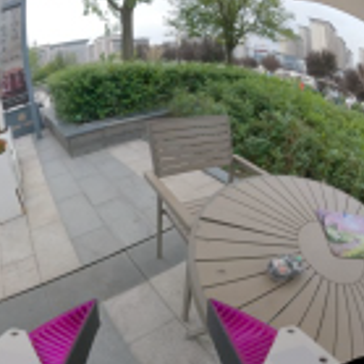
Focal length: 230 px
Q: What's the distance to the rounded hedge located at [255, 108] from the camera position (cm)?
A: 291.3
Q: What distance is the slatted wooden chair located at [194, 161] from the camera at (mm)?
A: 1273
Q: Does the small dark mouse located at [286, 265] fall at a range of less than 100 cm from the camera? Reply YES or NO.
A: YES
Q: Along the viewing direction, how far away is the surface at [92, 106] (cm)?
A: 318.9
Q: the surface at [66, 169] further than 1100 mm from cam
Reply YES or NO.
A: YES
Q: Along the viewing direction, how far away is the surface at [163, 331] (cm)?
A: 108.1
